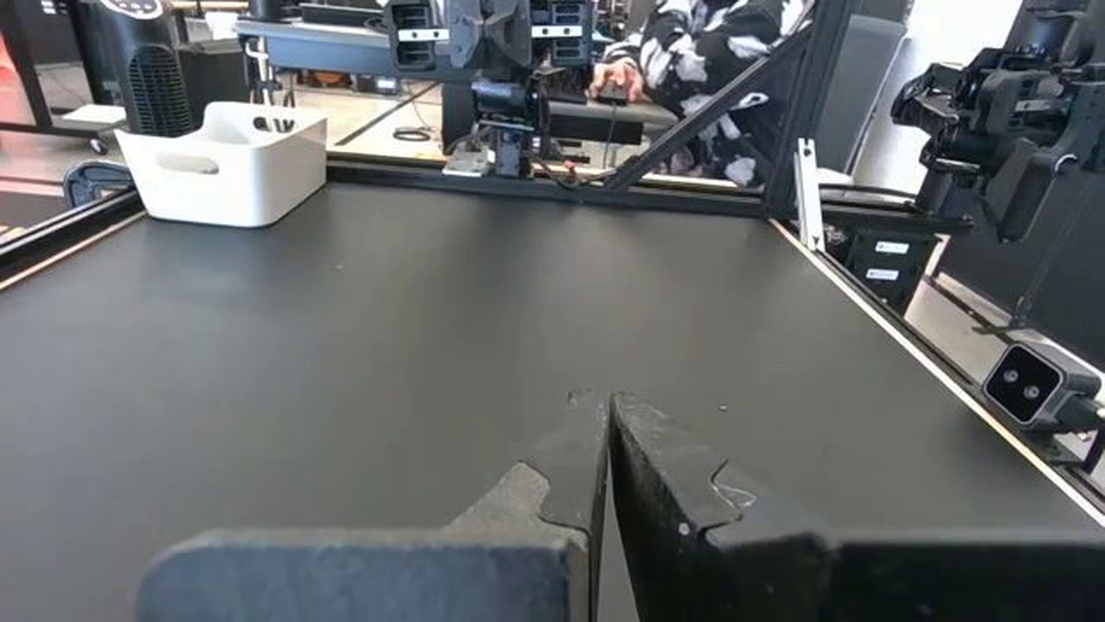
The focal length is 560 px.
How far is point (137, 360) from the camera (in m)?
0.35
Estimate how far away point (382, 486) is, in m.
0.28
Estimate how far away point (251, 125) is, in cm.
67.8
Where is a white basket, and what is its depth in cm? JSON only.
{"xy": [228, 175], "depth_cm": 52.5}
